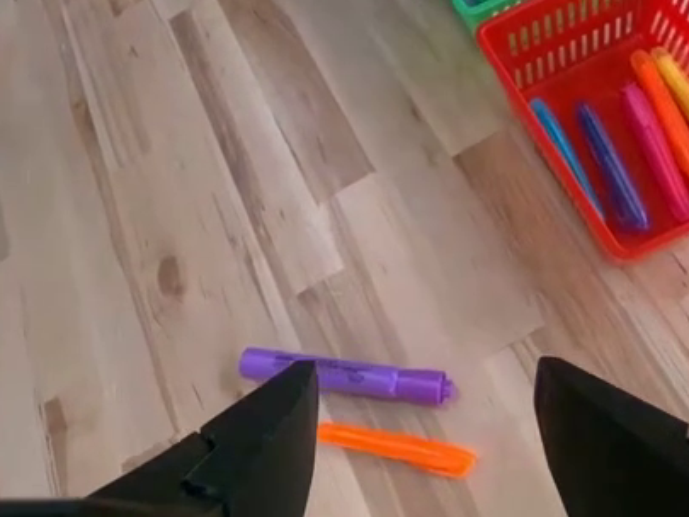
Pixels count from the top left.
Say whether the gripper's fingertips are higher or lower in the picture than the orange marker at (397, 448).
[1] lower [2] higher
[2] higher
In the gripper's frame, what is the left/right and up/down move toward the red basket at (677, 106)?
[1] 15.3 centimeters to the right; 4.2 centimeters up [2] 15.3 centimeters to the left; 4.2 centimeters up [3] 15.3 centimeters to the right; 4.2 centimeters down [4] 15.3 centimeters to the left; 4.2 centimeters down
[1] 15.3 centimeters to the right; 4.2 centimeters up
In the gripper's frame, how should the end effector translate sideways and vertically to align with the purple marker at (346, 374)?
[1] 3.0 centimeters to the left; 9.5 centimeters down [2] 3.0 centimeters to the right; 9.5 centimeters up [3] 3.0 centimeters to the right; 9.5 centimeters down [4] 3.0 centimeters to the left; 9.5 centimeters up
[1] 3.0 centimeters to the left; 9.5 centimeters down
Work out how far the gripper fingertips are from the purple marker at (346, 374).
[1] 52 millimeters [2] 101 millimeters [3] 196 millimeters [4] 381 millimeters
[3] 196 millimeters
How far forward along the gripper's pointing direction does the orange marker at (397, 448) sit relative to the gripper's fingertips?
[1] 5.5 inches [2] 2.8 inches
[1] 5.5 inches
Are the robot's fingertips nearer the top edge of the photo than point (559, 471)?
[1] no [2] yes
[2] yes
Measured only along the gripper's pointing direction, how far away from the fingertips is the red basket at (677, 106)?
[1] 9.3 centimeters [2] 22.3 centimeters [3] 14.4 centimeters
[2] 22.3 centimeters
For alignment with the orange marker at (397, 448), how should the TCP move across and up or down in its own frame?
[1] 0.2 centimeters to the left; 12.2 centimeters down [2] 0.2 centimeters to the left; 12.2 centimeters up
[1] 0.2 centimeters to the left; 12.2 centimeters down
